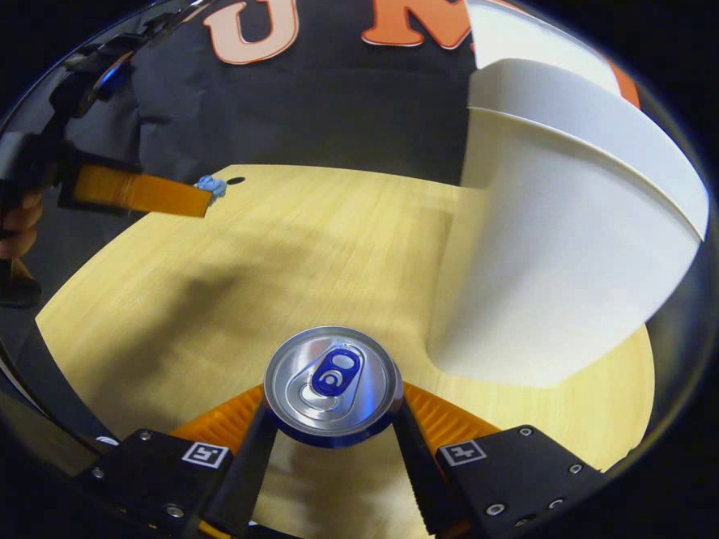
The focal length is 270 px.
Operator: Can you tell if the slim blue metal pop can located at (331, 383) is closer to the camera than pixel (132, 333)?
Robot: yes
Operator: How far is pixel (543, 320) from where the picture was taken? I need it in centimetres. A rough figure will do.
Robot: 15 cm, roughly.
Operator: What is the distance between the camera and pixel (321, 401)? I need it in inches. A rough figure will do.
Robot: Roughly 4 in.
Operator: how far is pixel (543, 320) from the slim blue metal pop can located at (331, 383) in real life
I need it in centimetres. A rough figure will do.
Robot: Around 16 cm, point to point.
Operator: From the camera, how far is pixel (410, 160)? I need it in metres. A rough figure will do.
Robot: Roughly 0.58 m.
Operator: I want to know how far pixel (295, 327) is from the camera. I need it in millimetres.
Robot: Somewhere near 254 mm.
